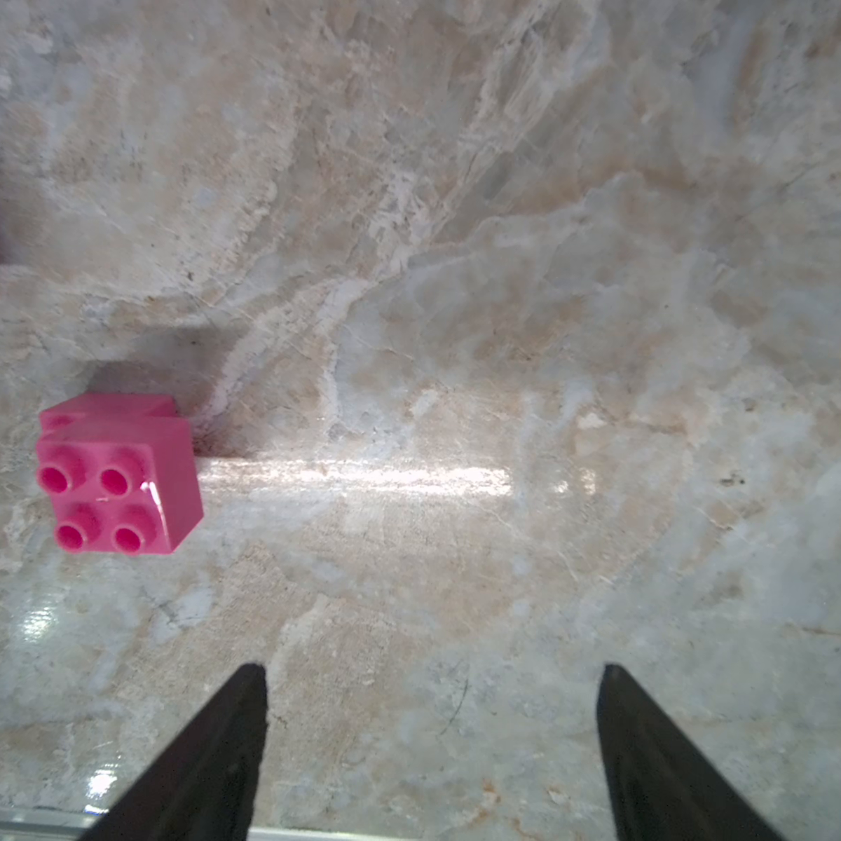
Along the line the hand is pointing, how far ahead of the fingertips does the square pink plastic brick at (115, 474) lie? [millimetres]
43 mm
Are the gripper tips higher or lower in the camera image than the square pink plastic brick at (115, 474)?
Lower
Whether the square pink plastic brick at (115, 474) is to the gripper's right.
Nope
